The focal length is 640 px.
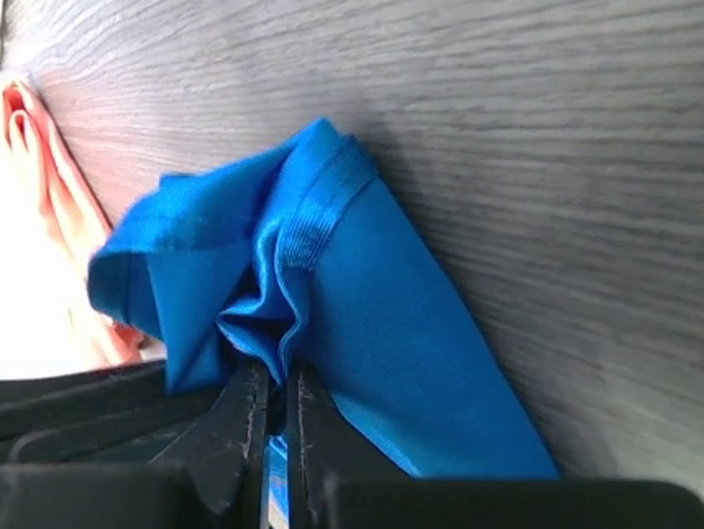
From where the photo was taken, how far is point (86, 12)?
10.39 inches

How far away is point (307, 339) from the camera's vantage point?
12.7cm

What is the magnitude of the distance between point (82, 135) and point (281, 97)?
261 mm

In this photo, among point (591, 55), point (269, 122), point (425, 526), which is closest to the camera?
point (425, 526)

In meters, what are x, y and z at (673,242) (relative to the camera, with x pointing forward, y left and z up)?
(0.086, -0.041, 0.003)

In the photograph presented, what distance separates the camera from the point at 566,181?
96mm

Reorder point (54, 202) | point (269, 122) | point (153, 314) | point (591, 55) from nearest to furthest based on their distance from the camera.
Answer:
point (591, 55) < point (153, 314) < point (269, 122) < point (54, 202)

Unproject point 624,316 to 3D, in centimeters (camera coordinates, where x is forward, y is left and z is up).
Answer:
(9.7, -3.9, -0.8)

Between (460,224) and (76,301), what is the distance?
1.261ft

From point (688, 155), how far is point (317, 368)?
7.4 cm

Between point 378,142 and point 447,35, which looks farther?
point 378,142

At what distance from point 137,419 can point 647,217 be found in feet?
0.336

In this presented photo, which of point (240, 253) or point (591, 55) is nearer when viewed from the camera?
point (591, 55)

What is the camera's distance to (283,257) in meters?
0.121

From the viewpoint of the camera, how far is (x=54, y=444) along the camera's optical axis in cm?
12.0

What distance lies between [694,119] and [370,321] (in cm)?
6.1

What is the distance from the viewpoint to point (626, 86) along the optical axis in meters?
0.083

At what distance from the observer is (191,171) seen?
23.3 cm

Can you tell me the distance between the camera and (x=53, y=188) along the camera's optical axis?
424 mm

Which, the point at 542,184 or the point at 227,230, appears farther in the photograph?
the point at 227,230

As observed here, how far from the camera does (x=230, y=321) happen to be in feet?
0.439

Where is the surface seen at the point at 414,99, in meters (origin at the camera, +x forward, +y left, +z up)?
(0.116, -0.011, 0.029)

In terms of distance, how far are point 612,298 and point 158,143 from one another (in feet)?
0.657
